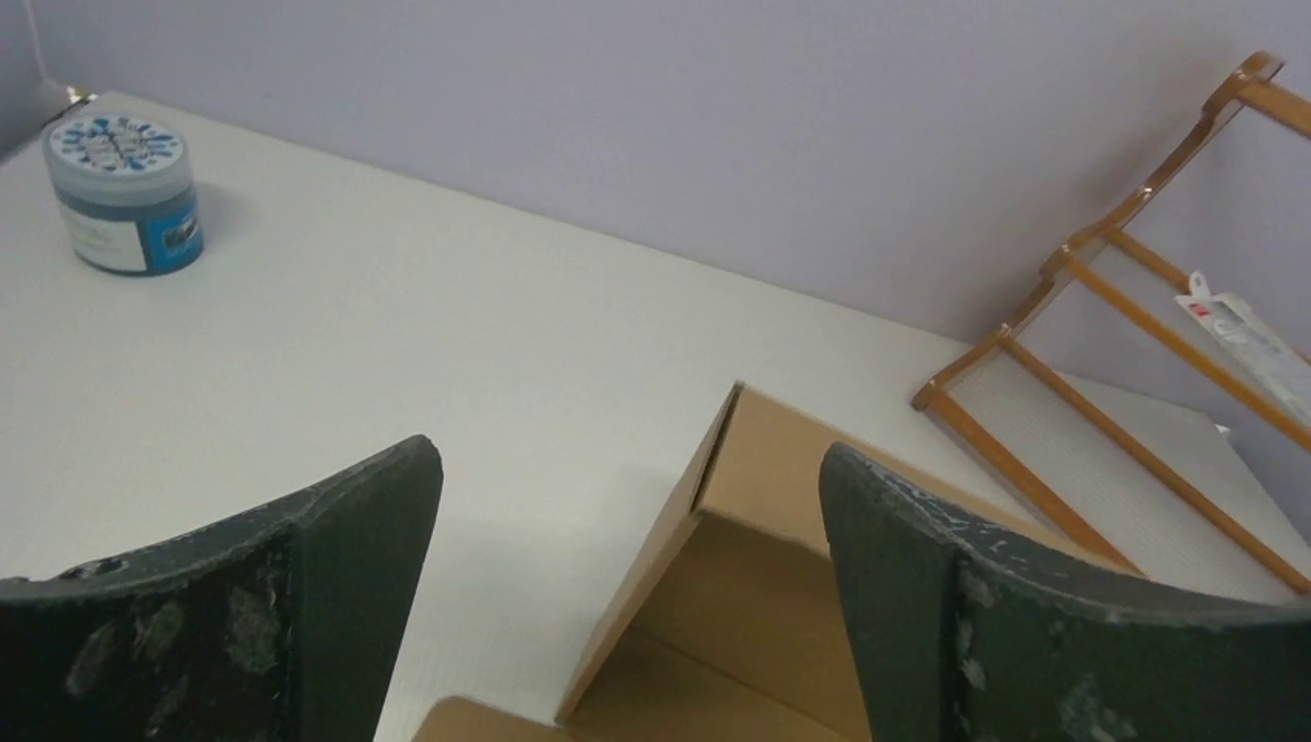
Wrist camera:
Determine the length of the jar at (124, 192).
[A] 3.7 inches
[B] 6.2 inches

A

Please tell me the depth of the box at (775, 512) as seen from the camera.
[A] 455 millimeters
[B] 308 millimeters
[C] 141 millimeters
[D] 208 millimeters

D

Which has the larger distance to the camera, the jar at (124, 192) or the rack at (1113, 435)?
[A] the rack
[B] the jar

A

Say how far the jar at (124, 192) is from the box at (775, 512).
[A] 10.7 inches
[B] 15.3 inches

B

